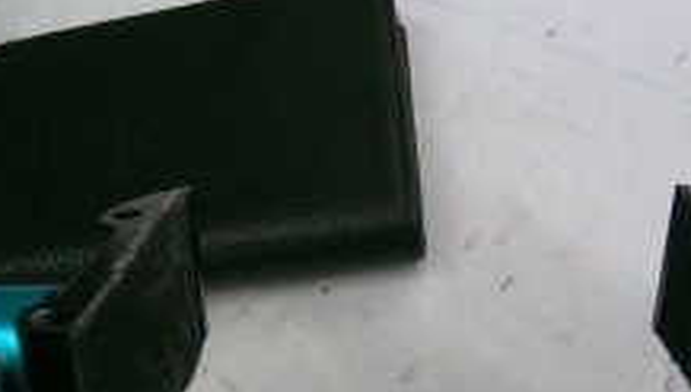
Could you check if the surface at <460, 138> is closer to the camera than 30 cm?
Yep.
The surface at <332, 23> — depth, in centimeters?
20.6 cm.
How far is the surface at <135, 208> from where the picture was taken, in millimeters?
100 mm.
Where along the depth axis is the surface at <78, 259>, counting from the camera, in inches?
6.6 in.
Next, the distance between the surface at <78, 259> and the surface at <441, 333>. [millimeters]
88 mm.
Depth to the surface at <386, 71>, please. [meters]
0.189 m.
